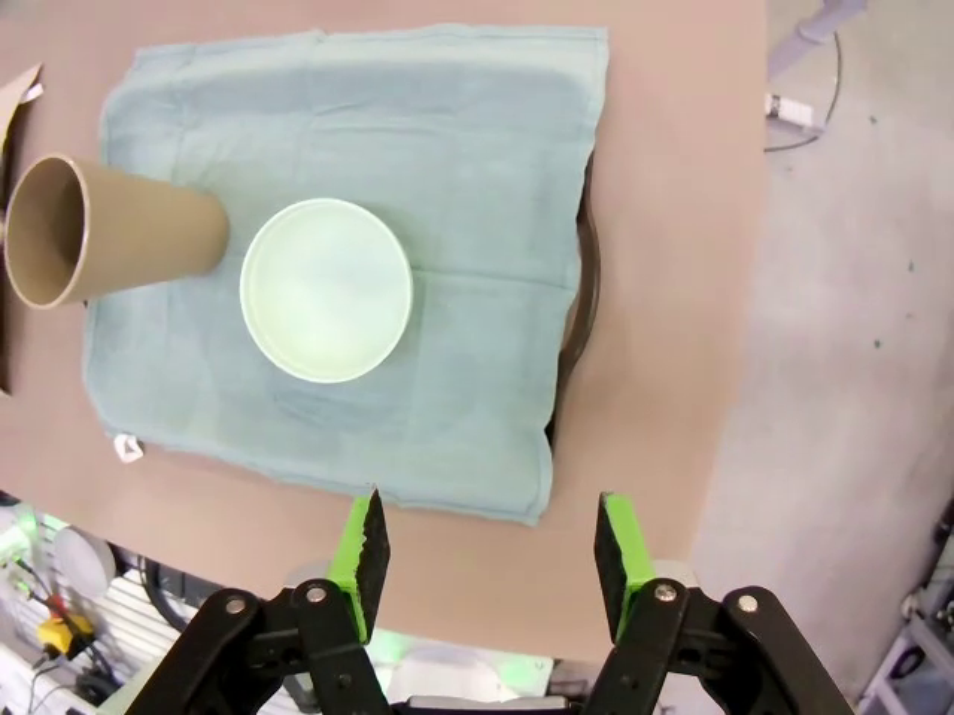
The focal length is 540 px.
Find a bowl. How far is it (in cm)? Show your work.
Location: (325, 283)
Opposite edges: (326, 198), (326, 382)
Apparent size = 382 - 198 = 184 px
Real size: about 11.4 cm
Distance = focal length * real size / apparent size = 540 * 11.4 / 184 = 33.5 cm
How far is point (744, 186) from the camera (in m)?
0.333
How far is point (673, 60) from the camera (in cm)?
32.0
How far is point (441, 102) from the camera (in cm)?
33.4
